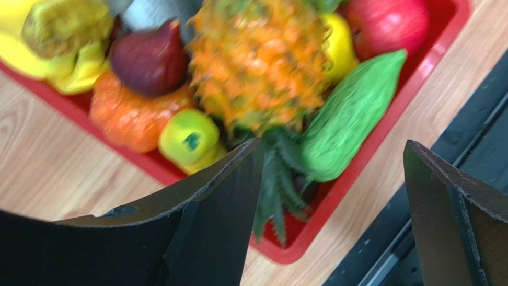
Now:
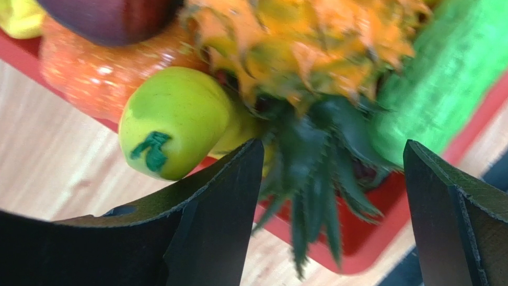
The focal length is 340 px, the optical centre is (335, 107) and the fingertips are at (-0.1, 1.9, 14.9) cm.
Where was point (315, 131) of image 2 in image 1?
[267, 149]
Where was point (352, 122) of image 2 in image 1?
[285, 144]
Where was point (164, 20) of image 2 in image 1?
[178, 86]
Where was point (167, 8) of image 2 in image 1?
[182, 79]
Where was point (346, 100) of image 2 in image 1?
[284, 128]
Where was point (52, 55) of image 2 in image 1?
[101, 102]
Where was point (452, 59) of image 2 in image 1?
[346, 109]
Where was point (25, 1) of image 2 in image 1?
[86, 70]
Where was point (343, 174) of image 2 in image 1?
[285, 180]
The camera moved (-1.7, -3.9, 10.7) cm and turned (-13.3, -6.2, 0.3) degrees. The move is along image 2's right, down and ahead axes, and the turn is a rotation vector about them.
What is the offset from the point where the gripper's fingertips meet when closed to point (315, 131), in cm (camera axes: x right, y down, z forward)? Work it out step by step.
In image 1: (267, 149)
Lens distortion: small
Without the rotation = (267, 149) rotated by (13.3, 6.2, -0.3) degrees = (305, 70)
Shift in y = 70 − 131 = -61 px
Pixels from centre = 70 − 107 = -37 px
Depth = (focal length × move down − pixels from centre × move ahead) ÷ shift = (340 × (-3.9) − (-37) × 10.7) ÷ (-61) = (-1326 − (-395.9)) ÷ (-61) = -930.1 ÷ (-61) = 15.2 cm
Right of the camera = (x − centre x) × depth ÷ focal length = (315 − 335) × 15.2 ÷ 340 = -0.9 cm
Down from the camera = (y − centre y) × depth ÷ focal length = (131 − 107) × 15.2 ÷ 340 = 1.1 cm
Offset = (right, down, depth) − fingertips = (-0.9, 1.1, 15.2) − (-0.1, 1.9, 14.9) = (-0.8, -0.8, 0.3) cm
Between the fingers? maybe
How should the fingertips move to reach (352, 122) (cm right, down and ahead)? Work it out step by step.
In image 1: (285, 144)
Lens distortion: small
Without the rotation = (285, 144) rotated by (13.3, 6.2, -0.3) degrees = (322, 65)
Shift in y = 65 − 122 = -57 px
Pixels from centre = 65 − 107 = -42 px
Depth = (focal length × move down − pixels from centre × move ahead) ÷ shift = (340 × (-3.9) − (-42) × 10.7) ÷ (-57) = (-1326 − (-449.4)) ÷ (-57) = -876.6 ÷ (-57) = 15.4 cm
Right of the camera = (x − centre x) × depth ÷ focal length = (352 − 335) × 15.4 ÷ 340 = 0.8 cm
Down from the camera = (y − centre y) × depth ÷ focal length = (122 − 107) × 15.4 ÷ 340 = 0.7 cm
Offset = (right, down, depth) − fingertips = (0.8, 0.7, 15.4) − (-0.1, 1.9, 14.9) = (0.9, -1.2, 0.5) cm
Between the fingers? maybe
